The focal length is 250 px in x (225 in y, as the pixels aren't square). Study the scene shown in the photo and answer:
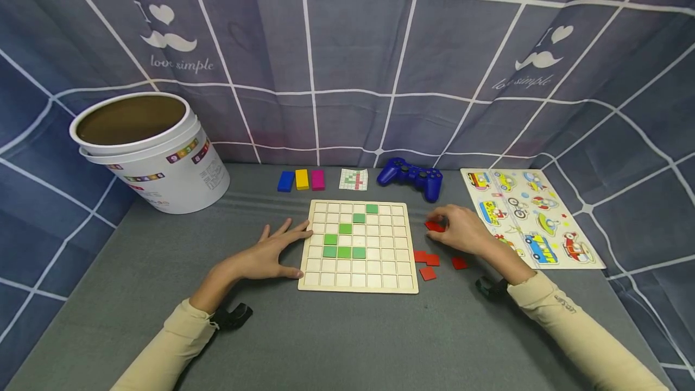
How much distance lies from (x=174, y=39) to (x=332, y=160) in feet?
1.265

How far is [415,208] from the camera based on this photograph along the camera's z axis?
0.586 m

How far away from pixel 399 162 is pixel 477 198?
0.213 metres

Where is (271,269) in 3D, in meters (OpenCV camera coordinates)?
(-0.134, 0.138, 0.422)

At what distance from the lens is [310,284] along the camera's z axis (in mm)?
463

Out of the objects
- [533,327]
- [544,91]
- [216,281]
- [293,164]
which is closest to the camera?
[216,281]

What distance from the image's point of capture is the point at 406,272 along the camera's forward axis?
486mm

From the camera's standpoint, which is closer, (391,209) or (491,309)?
(491,309)

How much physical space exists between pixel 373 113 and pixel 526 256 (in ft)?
1.496

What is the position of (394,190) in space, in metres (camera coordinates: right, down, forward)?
(0.109, -0.014, 0.621)

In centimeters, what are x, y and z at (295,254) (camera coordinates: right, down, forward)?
(-11.0, 13.1, 50.0)

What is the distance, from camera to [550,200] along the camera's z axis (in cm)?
61.2

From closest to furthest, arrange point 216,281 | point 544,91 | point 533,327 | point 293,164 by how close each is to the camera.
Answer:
point 216,281
point 533,327
point 544,91
point 293,164

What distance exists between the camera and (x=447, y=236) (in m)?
0.469

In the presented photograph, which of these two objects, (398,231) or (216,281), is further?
(398,231)

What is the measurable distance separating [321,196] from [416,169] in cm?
24.5

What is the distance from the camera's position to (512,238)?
1.781 ft

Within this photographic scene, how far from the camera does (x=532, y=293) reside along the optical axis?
1.218 feet

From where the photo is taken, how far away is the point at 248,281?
1.484 ft

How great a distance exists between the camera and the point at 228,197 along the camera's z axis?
0.579 meters

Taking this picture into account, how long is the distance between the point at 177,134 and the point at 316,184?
295mm

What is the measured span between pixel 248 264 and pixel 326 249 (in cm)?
15.5

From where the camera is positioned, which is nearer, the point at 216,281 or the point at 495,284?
the point at 216,281
